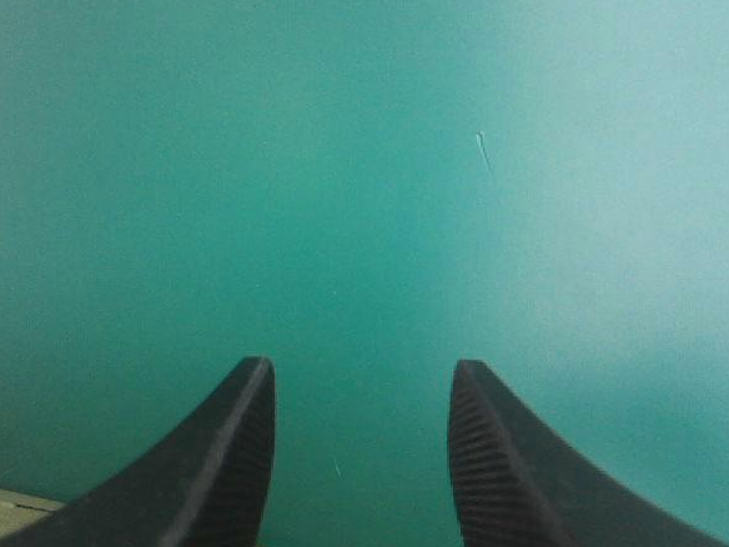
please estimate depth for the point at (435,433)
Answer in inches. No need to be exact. about 10 in
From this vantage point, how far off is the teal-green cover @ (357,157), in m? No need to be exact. about 0.29 m
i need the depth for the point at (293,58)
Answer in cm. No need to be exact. about 31 cm
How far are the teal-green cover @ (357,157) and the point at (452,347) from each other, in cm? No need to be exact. about 10 cm
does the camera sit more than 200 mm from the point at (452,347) yes
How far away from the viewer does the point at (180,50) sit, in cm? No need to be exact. about 35 cm
